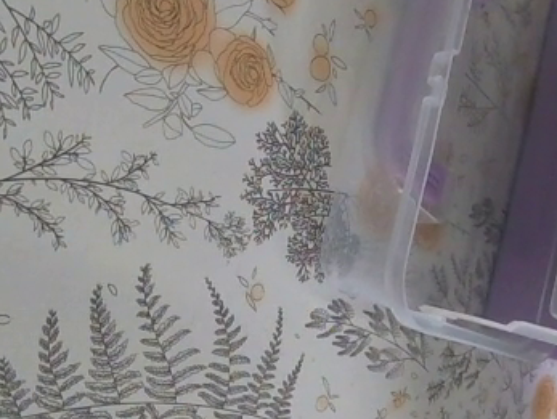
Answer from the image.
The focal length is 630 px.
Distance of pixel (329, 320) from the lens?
0.296 metres.
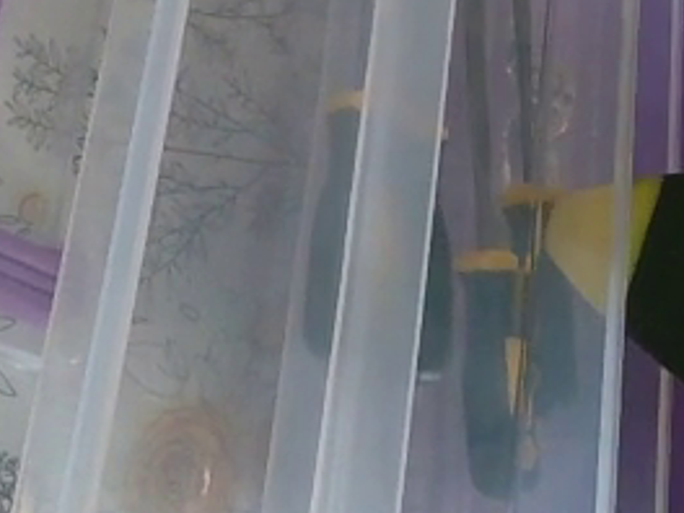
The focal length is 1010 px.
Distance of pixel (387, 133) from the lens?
0.195 metres.
